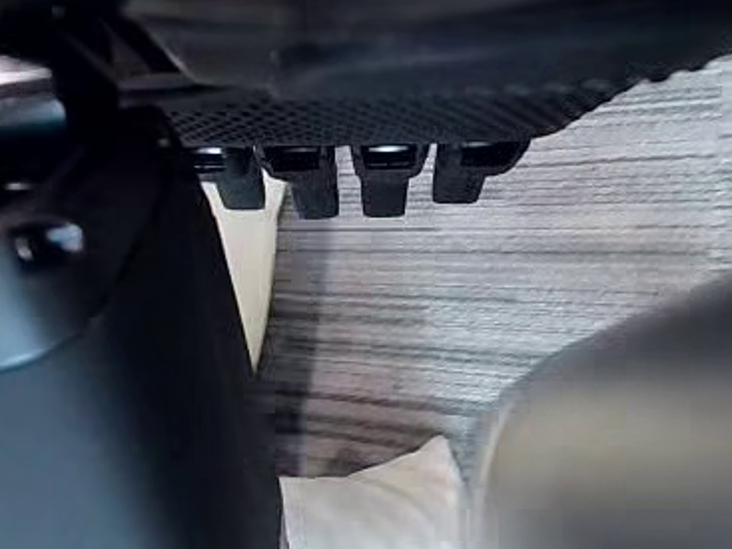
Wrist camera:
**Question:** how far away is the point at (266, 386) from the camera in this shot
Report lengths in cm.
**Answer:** Approximately 66.1cm.

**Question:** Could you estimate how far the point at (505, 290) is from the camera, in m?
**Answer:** Approximately 0.613m.

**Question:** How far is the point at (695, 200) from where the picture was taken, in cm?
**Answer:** Approximately 58.4cm.

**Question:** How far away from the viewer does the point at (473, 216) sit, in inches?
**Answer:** Approximately 25.2in.

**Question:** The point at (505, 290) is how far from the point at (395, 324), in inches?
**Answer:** Approximately 4.6in.

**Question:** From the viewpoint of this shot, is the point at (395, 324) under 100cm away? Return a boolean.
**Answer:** True

